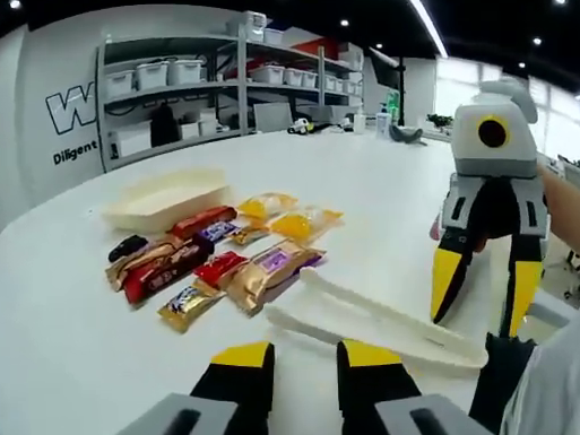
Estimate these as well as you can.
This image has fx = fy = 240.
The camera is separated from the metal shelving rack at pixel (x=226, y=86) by 88 inches.
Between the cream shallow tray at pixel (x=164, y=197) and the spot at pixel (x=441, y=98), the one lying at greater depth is the spot at pixel (x=441, y=98).
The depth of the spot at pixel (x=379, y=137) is 45 inches.
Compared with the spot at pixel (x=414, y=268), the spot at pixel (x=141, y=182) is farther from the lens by 7 inches.
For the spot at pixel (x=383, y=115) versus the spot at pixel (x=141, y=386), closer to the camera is the spot at pixel (x=141, y=386).
